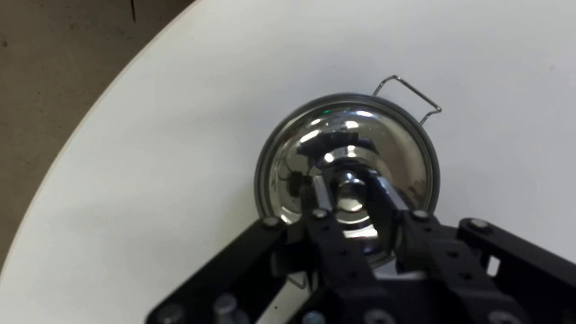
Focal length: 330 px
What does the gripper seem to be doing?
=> Gripping a pot lid's knob
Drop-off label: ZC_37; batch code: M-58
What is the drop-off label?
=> ZC_37
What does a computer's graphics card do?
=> It produces the images that are shown on the screen.
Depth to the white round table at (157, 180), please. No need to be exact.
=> The depth at the white round table at (157, 180) is 226 mm.
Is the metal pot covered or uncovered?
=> Covered
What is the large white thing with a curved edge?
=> It is a table with a rounded top.
